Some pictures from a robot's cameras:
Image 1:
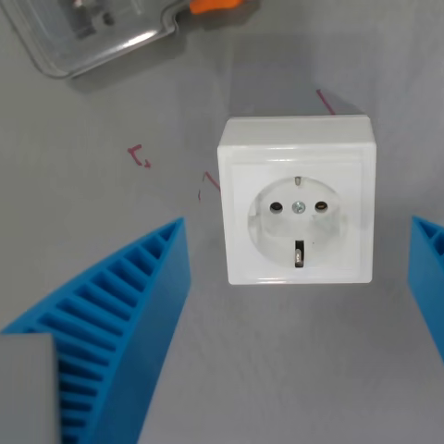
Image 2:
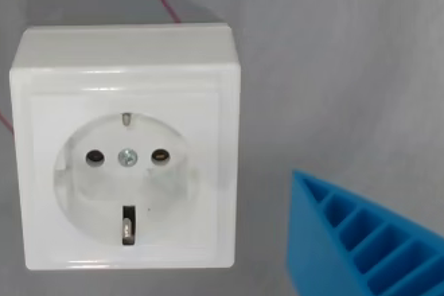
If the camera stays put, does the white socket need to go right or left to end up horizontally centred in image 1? left
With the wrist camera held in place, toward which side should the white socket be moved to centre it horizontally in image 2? right
